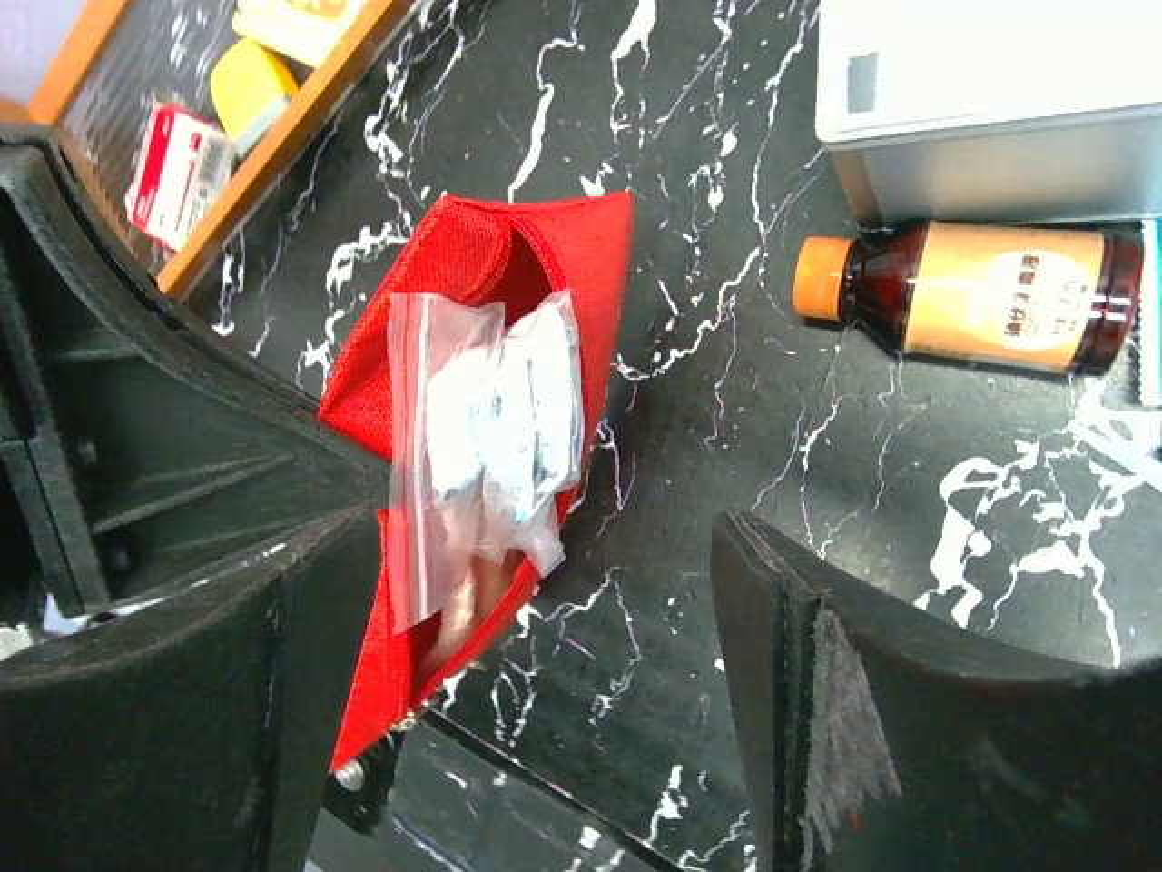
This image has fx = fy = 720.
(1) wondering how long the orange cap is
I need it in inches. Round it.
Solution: 1 inch
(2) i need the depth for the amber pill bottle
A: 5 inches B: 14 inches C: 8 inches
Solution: C
